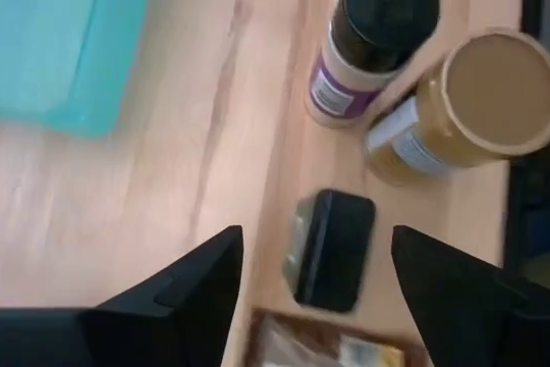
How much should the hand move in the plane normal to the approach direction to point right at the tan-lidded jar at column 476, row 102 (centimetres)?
7.2cm to the right, then 4.1cm up
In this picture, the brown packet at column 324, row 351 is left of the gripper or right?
right
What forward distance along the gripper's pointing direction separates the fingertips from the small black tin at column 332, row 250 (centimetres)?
~3.9cm
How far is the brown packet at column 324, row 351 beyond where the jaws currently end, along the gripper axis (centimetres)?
~7.4cm
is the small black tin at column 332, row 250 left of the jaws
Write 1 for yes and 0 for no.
0
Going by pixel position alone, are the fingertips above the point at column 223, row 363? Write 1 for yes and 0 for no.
1
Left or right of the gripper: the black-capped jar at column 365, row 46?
right
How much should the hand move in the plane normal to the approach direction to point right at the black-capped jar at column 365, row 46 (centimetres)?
2.5cm to the right, then 6.4cm up
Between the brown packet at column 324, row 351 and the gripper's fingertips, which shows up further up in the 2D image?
the gripper's fingertips
